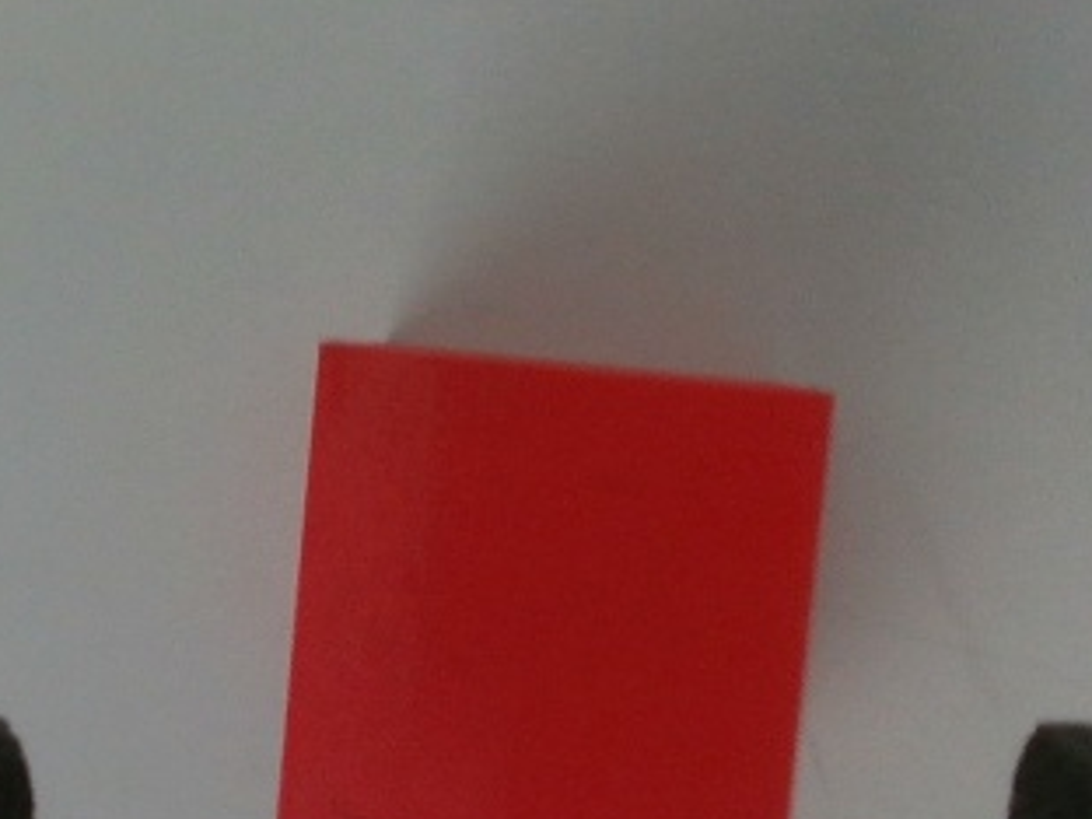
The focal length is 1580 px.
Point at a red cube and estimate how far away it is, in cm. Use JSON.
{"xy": [558, 547], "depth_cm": 15.6}
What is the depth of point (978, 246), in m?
0.189
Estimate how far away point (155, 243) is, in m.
0.198
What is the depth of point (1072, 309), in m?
0.189
